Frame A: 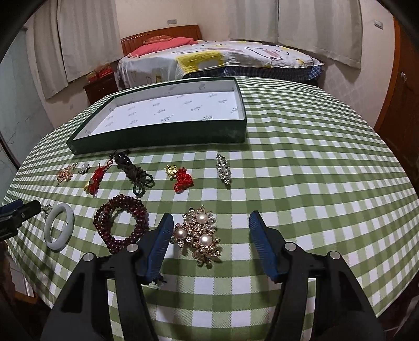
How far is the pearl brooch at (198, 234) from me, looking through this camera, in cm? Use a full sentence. Seen from the camera, the pearl brooch at (198, 234) lies at a depth of 11.9 centimetres.
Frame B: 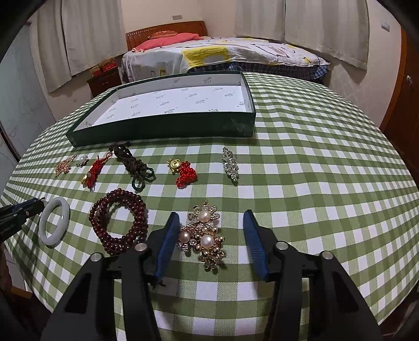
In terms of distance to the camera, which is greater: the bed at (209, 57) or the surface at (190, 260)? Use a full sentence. In this photo, of the bed at (209, 57) and the surface at (190, 260), the more distant one is the bed at (209, 57).
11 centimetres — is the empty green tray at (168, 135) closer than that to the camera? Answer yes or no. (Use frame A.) No
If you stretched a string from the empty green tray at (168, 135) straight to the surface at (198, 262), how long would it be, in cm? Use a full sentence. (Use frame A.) The actual distance between the empty green tray at (168, 135) and the surface at (198, 262) is close to 15.9 centimetres.
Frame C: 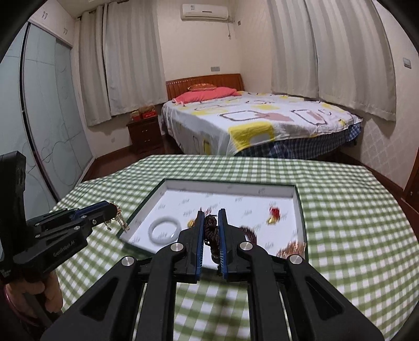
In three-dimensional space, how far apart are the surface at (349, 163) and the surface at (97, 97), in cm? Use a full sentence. The actual distance between the surface at (349, 163) and the surface at (97, 97) is close to 333.5 centimetres.
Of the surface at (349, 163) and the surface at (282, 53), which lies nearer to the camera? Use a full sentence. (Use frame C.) From the camera's viewpoint, the closer of the surface at (349, 163) and the surface at (282, 53) is the surface at (349, 163).
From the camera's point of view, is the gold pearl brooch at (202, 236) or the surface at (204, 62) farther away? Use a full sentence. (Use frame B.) In terms of distance to the camera, between the surface at (204, 62) and the gold pearl brooch at (202, 236) the larger belongs to the surface at (204, 62).
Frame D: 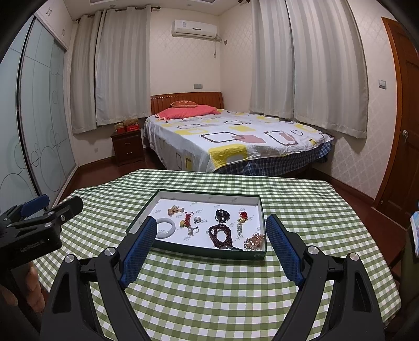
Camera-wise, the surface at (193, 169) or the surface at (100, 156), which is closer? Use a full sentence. The surface at (193, 169) and the surface at (100, 156) differ in depth, and the closer of them is the surface at (193, 169).
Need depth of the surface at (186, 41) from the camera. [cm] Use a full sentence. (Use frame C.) The surface at (186, 41) appears at a camera distance of 197.9 centimetres.
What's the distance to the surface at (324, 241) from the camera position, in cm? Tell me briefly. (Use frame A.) The surface at (324, 241) is at a depth of 11.1 centimetres.
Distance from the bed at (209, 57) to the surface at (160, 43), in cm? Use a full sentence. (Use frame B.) The distance of the surface at (160, 43) from the bed at (209, 57) is about 163.6 centimetres.
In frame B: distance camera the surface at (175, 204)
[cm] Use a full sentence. The camera's distance to the surface at (175, 204) comes out to 14.0 centimetres.
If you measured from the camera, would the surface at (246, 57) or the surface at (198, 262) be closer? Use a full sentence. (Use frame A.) Out of the surface at (246, 57) and the surface at (198, 262), closest to the camera is the surface at (198, 262).
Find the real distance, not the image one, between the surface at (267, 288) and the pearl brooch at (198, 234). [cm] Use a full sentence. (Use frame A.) The Euclidean distance from the surface at (267, 288) to the pearl brooch at (198, 234) measures 7.1 centimetres.
